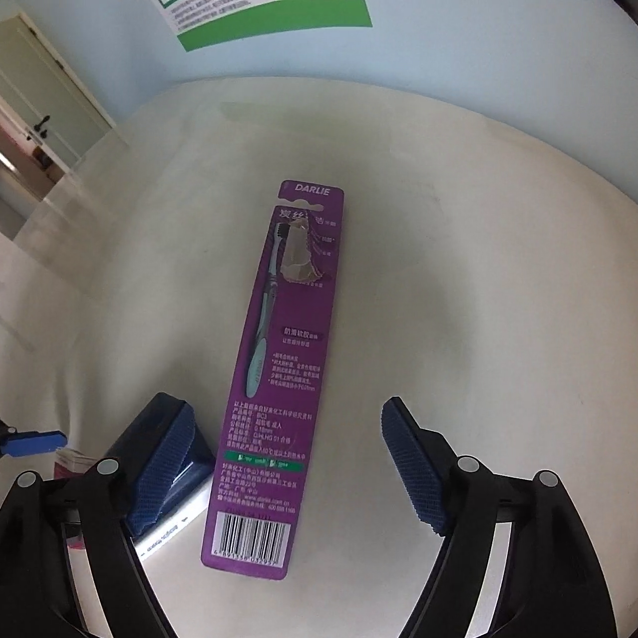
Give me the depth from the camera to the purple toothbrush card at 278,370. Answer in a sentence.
Measured from the camera, the purple toothbrush card at 278,370 is 144 millimeters away.

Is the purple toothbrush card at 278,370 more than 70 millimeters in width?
no

